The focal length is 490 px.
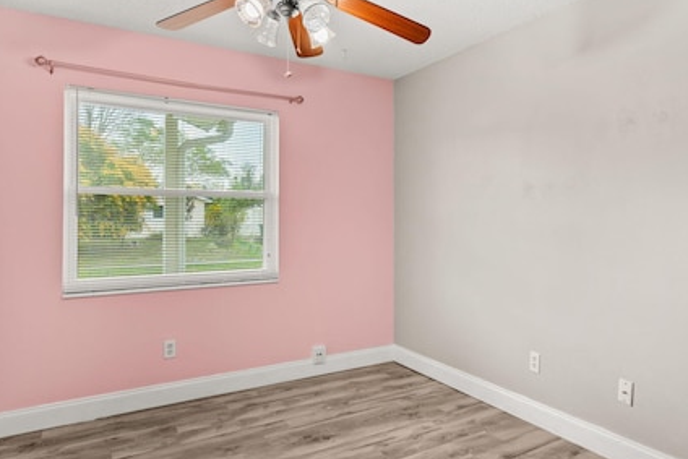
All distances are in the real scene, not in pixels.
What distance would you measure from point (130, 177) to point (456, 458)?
2.64 meters

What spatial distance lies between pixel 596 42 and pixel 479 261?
1.57 m

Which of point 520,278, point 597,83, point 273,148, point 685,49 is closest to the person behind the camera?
point 685,49

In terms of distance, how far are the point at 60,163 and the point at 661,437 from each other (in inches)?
144

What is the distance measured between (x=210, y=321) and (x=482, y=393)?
77.6 inches

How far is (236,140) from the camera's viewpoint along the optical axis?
3697mm

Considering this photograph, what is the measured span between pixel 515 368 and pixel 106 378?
2.61 metres

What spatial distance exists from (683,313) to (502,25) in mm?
1997

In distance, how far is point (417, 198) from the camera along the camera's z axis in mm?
3984

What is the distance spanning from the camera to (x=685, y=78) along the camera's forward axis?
2.06m

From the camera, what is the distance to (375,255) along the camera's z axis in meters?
4.23

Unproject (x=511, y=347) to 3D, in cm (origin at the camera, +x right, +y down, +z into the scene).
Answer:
(110, 77, 307)

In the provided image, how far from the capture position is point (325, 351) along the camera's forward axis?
13.1 ft

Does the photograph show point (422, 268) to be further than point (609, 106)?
Yes

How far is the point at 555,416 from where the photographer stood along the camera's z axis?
8.92 ft

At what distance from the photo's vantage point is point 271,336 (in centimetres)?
380

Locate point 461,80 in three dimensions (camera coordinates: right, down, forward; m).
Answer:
(0.87, -1.10, 3.48)

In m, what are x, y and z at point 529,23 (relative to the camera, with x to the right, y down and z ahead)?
(1.16, -1.29, 2.89)

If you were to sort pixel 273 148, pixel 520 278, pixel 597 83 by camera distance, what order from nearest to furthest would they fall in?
1. pixel 597 83
2. pixel 520 278
3. pixel 273 148

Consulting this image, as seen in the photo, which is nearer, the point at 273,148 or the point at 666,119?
the point at 666,119

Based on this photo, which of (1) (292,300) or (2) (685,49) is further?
(1) (292,300)

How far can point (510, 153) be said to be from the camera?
307 cm

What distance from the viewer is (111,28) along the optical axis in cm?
330
